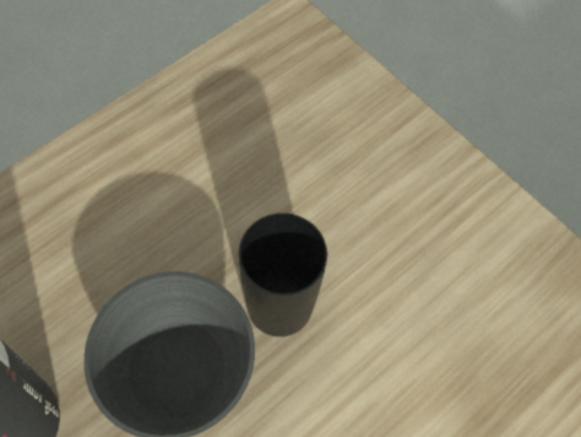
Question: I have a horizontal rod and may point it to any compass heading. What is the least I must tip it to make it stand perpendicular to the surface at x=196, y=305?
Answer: 27 degrees

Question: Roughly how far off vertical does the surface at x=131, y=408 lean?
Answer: 28 degrees

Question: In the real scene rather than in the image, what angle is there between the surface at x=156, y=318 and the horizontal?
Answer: 60 degrees

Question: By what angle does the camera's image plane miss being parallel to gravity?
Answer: 64 degrees

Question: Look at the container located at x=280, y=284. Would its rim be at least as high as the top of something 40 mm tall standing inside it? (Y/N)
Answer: Y

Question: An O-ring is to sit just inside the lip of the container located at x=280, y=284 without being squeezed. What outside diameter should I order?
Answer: 40 mm

